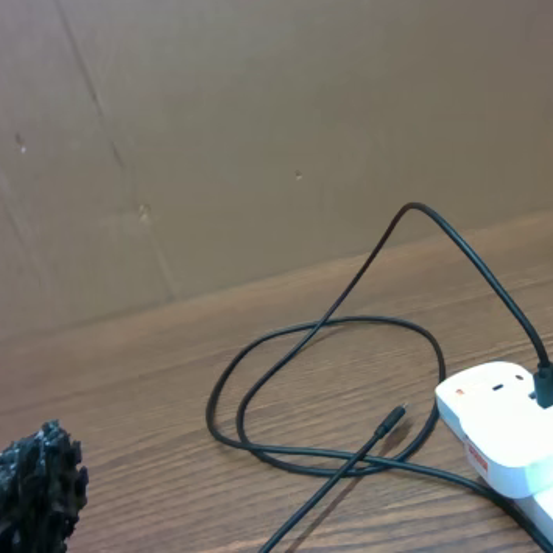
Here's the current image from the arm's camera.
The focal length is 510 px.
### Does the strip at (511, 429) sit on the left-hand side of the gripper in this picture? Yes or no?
No.

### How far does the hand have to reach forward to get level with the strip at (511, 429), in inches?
5 inches.

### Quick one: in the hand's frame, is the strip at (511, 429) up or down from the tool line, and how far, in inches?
4 inches down.

